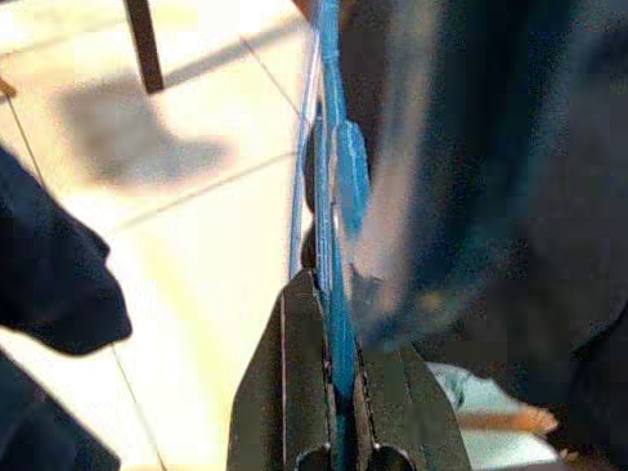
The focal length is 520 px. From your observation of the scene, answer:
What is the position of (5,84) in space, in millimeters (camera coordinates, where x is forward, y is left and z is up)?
(1080, 679, 334)

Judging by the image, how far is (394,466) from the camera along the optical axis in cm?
6.8

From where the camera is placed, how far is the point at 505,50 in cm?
4.0

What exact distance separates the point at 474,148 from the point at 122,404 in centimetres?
89.7

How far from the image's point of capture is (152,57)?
105.5 centimetres

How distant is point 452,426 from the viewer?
0.073m

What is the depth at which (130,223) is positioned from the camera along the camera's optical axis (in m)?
0.985

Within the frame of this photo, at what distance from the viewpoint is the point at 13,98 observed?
110.9 cm

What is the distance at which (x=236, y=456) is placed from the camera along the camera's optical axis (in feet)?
0.218

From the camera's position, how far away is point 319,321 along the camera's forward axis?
8.4 centimetres

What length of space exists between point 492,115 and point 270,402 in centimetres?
4.9

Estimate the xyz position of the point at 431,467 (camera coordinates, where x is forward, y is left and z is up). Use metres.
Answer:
(0.066, -0.015, -0.029)

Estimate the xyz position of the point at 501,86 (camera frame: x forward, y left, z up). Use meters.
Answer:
(0.041, -0.015, 0.012)

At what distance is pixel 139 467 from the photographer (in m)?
0.801
